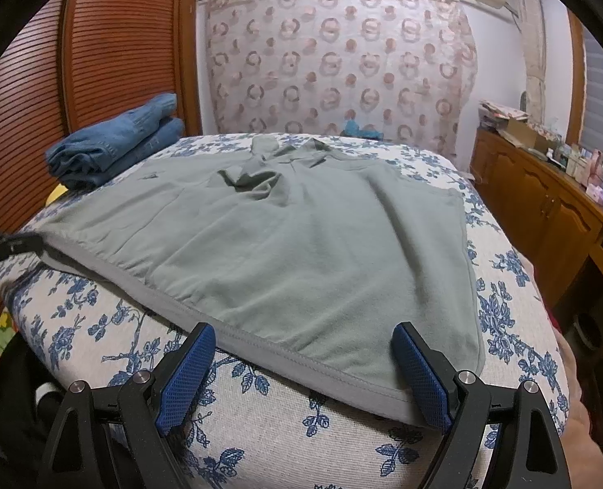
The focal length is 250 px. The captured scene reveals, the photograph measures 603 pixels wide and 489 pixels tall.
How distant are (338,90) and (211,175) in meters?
1.938

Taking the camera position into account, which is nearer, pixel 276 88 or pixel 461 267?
pixel 461 267

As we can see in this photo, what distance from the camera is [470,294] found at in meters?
0.129

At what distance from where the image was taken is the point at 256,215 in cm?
19.3

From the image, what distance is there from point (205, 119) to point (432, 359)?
257.8 cm

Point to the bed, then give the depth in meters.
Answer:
(268, 436), 0.079 meters

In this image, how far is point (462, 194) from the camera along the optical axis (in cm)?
25.8

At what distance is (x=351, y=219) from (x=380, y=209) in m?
0.035

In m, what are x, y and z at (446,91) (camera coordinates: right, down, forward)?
(1.134, -1.229, 1.475)

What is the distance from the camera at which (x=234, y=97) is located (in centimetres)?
194.3

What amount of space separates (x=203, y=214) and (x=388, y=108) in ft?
6.681

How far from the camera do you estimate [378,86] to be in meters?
1.660

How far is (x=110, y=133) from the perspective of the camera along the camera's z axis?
0.956ft

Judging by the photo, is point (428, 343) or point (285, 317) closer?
point (428, 343)

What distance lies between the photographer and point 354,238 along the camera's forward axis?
182 mm

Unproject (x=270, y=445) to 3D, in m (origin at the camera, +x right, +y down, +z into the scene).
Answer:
(-0.013, 0.079, 0.076)

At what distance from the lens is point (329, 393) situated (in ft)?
0.298

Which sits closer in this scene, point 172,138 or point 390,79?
point 172,138
